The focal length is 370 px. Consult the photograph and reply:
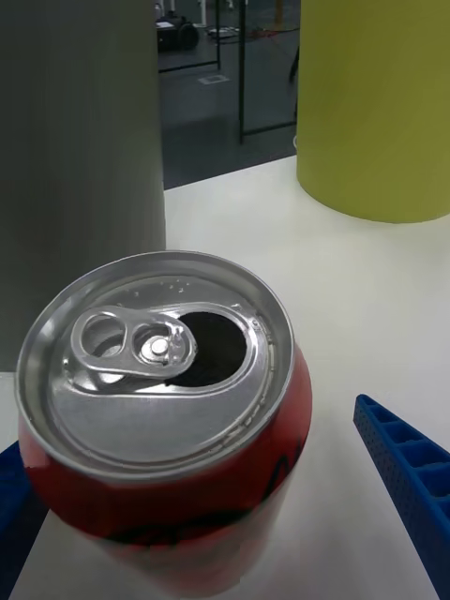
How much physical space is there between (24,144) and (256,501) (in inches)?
5.39

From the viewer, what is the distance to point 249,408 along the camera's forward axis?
0.220 feet

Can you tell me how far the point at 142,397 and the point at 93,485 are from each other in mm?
16

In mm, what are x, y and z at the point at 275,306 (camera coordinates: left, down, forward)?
(-11, 1, 81)

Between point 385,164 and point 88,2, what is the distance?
0.755 ft

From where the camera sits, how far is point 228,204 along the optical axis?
13.10 inches

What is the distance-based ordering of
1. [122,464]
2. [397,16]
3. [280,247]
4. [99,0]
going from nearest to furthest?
[122,464] → [99,0] → [397,16] → [280,247]

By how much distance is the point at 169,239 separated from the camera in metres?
0.298

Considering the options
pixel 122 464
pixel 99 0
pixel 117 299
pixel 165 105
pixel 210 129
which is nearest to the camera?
pixel 122 464

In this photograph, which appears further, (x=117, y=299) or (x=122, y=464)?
(x=117, y=299)

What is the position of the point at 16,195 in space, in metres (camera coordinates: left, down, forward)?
(0.080, -0.041, 0.141)

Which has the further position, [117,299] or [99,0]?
[99,0]

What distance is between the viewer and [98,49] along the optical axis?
0.431 feet

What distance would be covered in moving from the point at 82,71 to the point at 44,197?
4.9cm

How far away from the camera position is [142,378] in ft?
0.235

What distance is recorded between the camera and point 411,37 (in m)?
0.215

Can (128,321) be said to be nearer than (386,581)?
Yes

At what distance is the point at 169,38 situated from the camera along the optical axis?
2974 millimetres

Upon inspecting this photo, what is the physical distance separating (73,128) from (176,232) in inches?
6.59

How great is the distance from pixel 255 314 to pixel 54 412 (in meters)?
0.044

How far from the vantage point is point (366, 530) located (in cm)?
15.5

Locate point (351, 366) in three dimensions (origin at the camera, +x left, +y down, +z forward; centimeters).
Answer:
(-7.4, 3.7, 21.3)

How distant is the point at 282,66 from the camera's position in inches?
111.57
